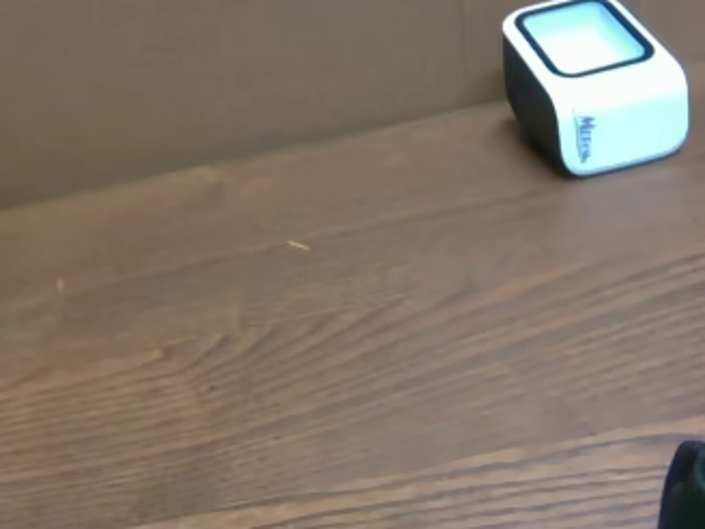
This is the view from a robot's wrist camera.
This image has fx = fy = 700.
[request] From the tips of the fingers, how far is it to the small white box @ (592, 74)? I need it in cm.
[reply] 44.3
